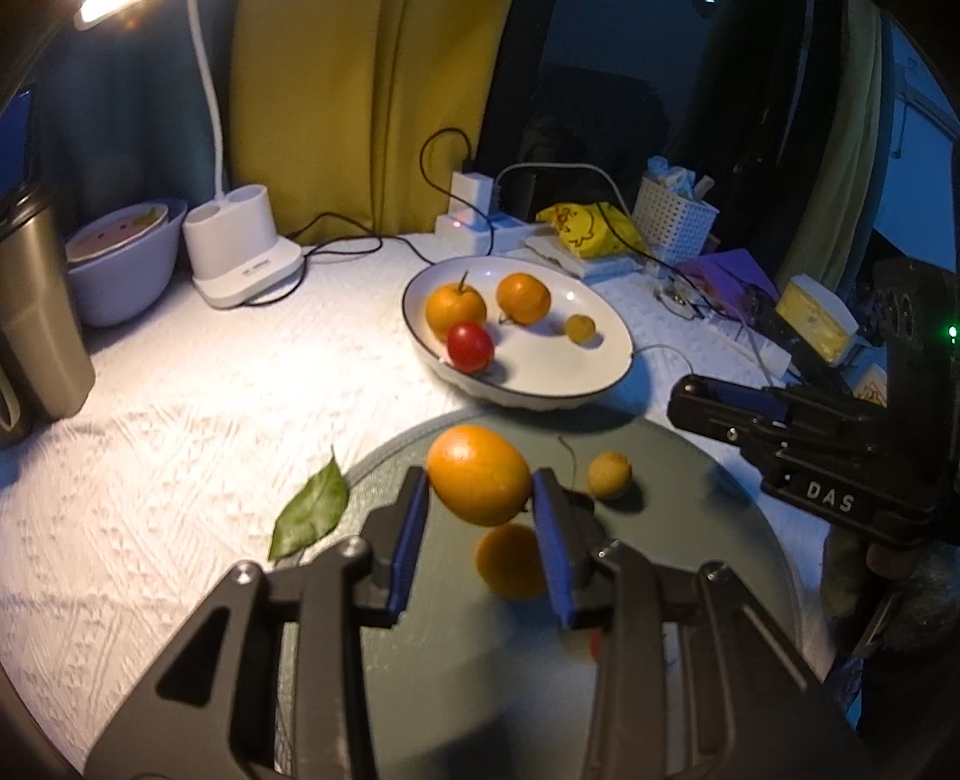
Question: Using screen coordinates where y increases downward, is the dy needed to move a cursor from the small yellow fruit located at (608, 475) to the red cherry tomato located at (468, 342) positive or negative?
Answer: negative

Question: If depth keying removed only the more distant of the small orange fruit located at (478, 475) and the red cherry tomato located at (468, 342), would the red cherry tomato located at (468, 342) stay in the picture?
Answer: no

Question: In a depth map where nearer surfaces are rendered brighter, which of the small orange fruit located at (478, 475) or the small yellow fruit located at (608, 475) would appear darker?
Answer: the small yellow fruit

